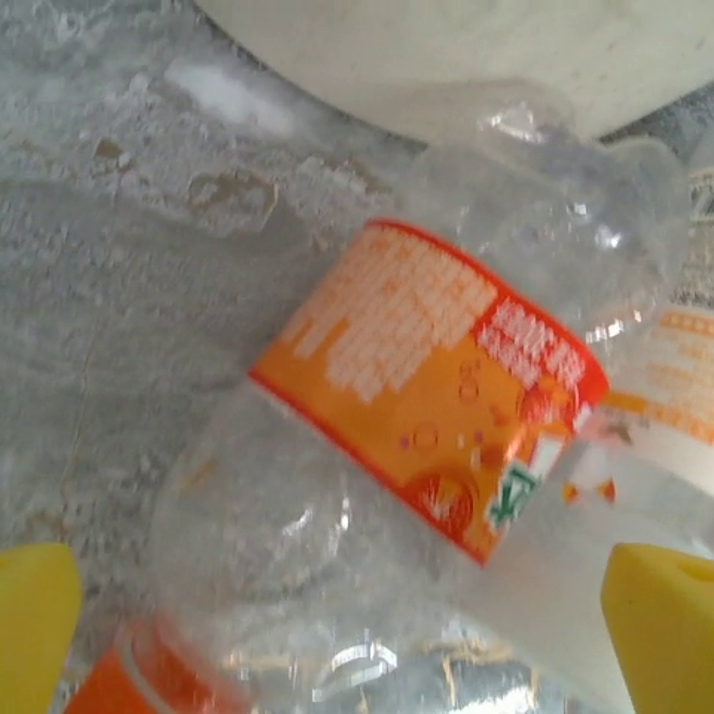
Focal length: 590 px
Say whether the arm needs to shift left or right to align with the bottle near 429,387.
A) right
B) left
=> A
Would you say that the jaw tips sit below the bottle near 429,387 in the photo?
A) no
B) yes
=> B
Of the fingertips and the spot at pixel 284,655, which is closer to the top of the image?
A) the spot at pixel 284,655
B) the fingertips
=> B
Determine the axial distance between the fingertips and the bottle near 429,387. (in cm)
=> 1.7 centimeters
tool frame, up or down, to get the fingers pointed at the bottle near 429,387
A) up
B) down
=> A
